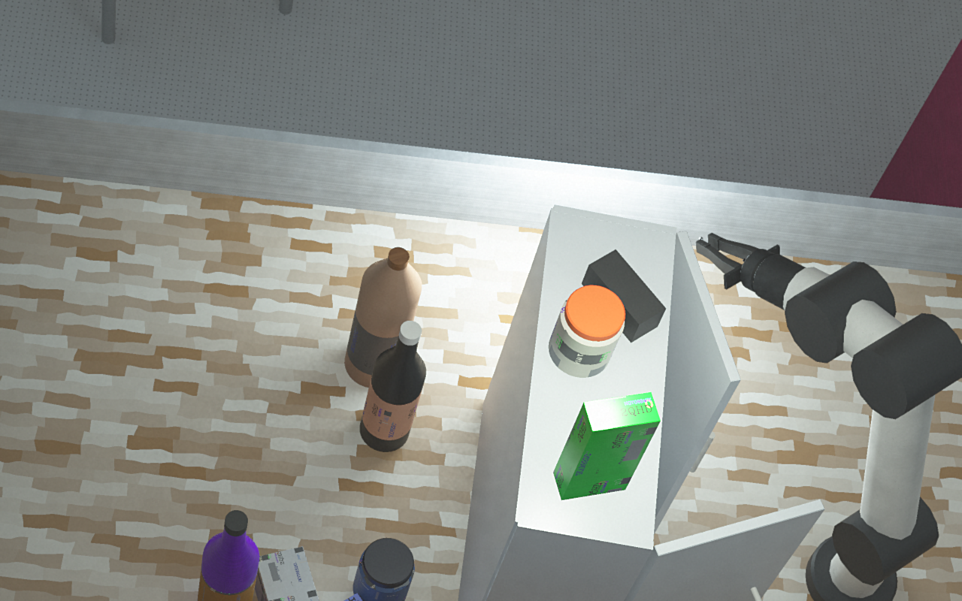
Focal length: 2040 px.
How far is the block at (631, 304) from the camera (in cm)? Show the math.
Real size: about 11.4 cm
Endpoints: (594, 260), (652, 330)
Size in pixels = sqrt((652 - 594)^2 + (330 - 260)^2) = 91 px
Distance from the camera = focal length * real size / size in pixels = 2040 * 11.4 / 91 = 255.6 cm
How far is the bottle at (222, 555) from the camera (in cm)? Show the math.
Real size: about 7.4 cm
Endpoints: (203, 553), (258, 560)
Size in pixels = sqrt((258 - 203)^2 + (560 - 553)^2) = 55 px
Distance from the camera = focal length * real size / size in pixels = 2040 * 7.4 / 55 = 274.5 cm
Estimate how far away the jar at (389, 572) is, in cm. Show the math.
Real size: about 7.7 cm
Endpoints: (359, 564), (412, 578)
Size in pixels = sqrt((412 - 359)^2 + (578 - 564)^2) = 55 px
Distance from the camera = focal length * real size / size in pixels = 2040 * 7.7 / 55 = 285.6 cm
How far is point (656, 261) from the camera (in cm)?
266.5
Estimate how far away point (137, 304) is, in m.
3.130
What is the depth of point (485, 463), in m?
2.935
